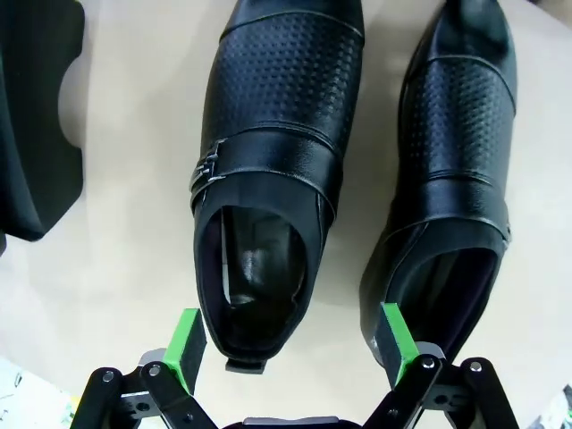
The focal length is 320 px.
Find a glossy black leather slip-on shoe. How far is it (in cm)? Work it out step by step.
Pixel: (287, 71)
Opposite edges: (196, 167), (338, 193)
Apparent size = √((338 - 196)² + (193 - 167)²) = 144 px
Actual size ≈ 7.4 cm
Depth = focal length · actual size / apparent size = 320 · 7.4 / 144 = 16.4 cm
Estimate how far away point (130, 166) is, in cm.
23.4
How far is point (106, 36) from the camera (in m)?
0.192
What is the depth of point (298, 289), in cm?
17.1
